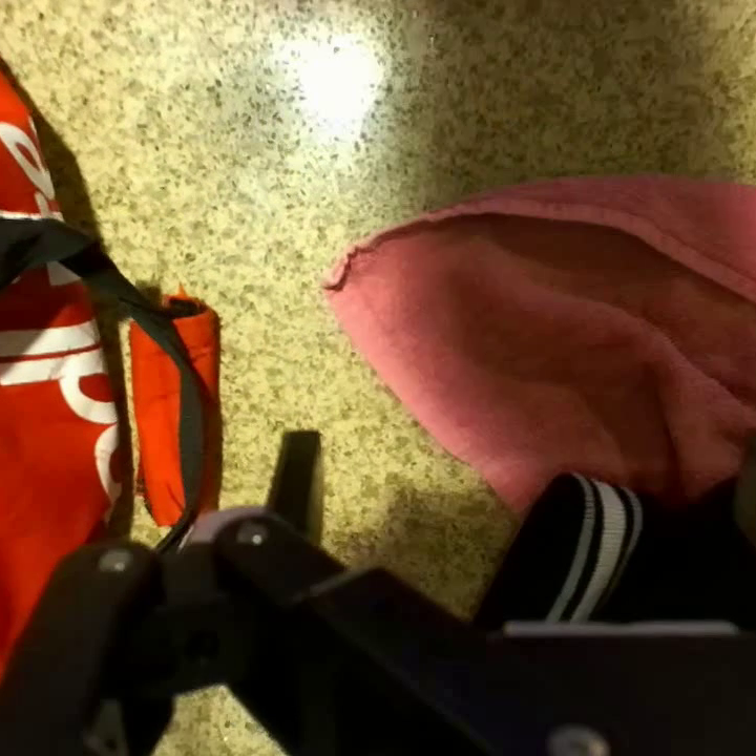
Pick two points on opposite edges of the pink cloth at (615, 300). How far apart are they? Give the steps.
True size ≈ 15.0 cm
Opposite edges: (598, 178), (642, 490)
Size in pixels = √((642 - 598)² + (490 - 178)²) = 315 px
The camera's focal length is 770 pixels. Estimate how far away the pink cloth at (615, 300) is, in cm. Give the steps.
Depth = focal length × true size / size in pixels = 770 × 15.0 / 315 = 36.7 cm
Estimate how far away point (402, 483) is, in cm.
38.8
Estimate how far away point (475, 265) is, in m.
0.358
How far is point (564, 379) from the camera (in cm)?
36.7
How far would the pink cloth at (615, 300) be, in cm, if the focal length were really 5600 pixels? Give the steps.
Depth = focal length × true size / size in pixels = 5600 × 15.0 / 315 = 266.7 cm
